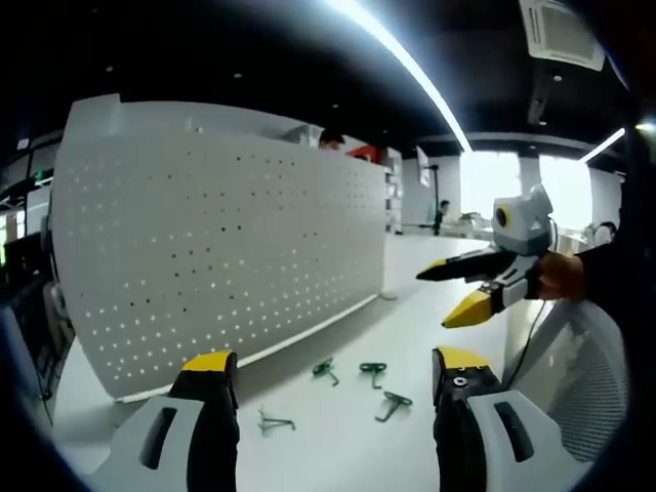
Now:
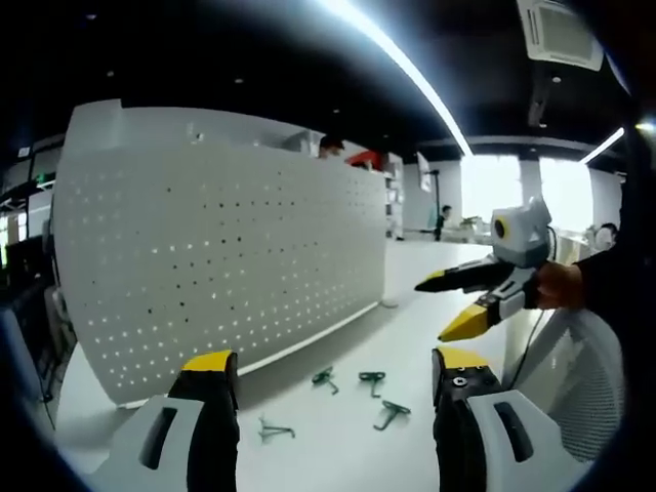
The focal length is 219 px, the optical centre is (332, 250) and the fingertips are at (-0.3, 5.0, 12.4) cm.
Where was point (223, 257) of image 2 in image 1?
[223, 246]
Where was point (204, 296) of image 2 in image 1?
[203, 285]
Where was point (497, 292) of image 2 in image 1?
[500, 279]
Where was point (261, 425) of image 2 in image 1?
[261, 417]
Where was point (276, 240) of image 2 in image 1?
[275, 229]
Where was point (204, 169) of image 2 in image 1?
[204, 158]
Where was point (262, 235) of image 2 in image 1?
[262, 224]
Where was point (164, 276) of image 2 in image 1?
[163, 265]
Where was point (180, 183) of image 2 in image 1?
[179, 172]
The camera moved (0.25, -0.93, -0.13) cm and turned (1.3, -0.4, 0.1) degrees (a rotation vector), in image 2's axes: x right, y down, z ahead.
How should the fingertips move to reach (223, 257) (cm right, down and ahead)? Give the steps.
Same point in image 1: (223, 246)
Lens distortion: small
With the camera's turn undone = (223, 246) rotated by (-1.3, 0.4, -0.1) degrees = (225, 251)
Parallax in y = 251 - 257 = -6 px, too small to triangulate
Depth by eye ≈ 29.1 cm
Right of the camera ≈ -15.8 cm
Down from the camera ≈ 1.0 cm
Offset = (right, down, depth) - fingertips = (-15.8, 1.0, 29.1) - (-0.3, 5.0, 12.4) = (-15.5, -4.0, 16.7) cm
Would the fingertips close on that exact spot? no
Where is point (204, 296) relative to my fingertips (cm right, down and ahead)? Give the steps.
Same point in image 1: (203, 285)
Lens distortion: too large to triangulate
Depth by eye ≈ 27.0 cm
Right of the camera ≈ -18.3 cm
Down from the camera ≈ 6.6 cm
Offset = (right, down, depth) - fingertips = (-18.3, 6.6, 27.0) - (-0.3, 5.0, 12.4) = (-18.0, 1.6, 14.6) cm
Would the fingertips close on that exact spot? no
